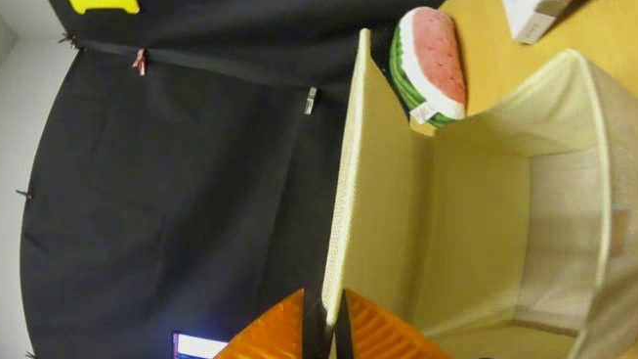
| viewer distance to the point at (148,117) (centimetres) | 98.4 |
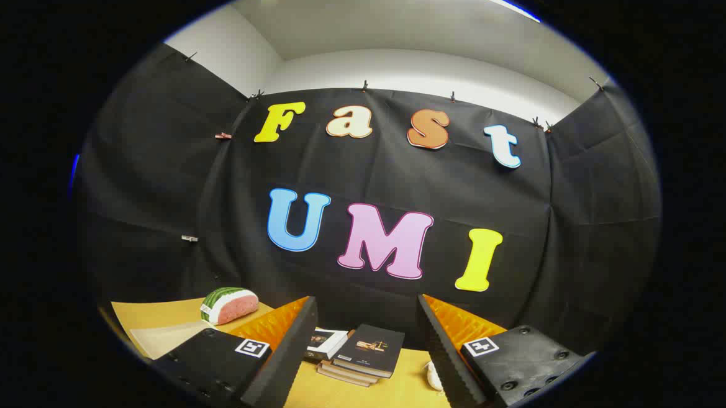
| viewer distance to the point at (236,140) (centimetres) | 109.5 |
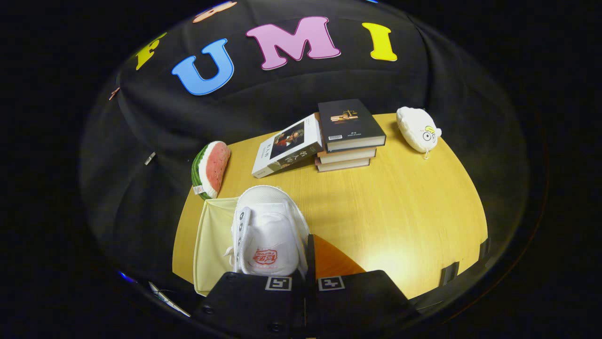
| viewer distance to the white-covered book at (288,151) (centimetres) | 44.5 |
